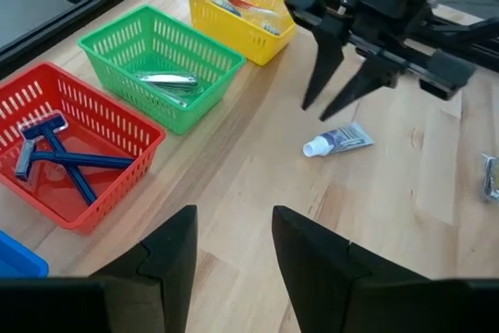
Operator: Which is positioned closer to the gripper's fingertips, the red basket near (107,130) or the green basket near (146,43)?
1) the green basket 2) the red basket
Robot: 2)
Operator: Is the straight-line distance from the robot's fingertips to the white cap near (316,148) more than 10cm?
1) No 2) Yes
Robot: 2)
